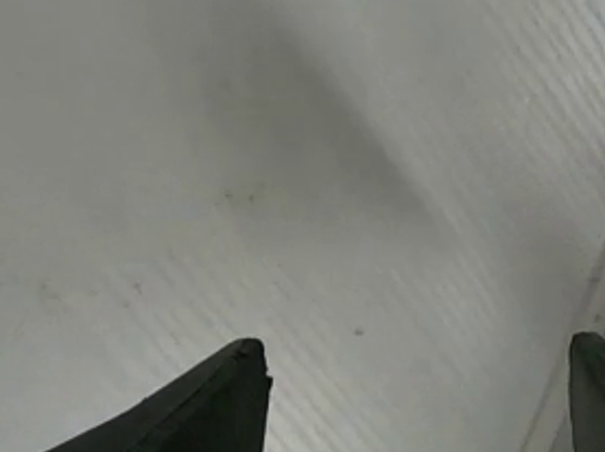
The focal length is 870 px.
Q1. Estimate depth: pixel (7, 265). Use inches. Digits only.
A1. 8.0

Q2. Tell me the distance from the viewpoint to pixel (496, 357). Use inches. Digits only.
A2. 8.0

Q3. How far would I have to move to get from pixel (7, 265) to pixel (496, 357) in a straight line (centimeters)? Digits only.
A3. 11.3

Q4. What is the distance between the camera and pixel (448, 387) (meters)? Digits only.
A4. 0.207

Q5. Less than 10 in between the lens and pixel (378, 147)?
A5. yes

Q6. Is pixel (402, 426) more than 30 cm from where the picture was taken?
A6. no

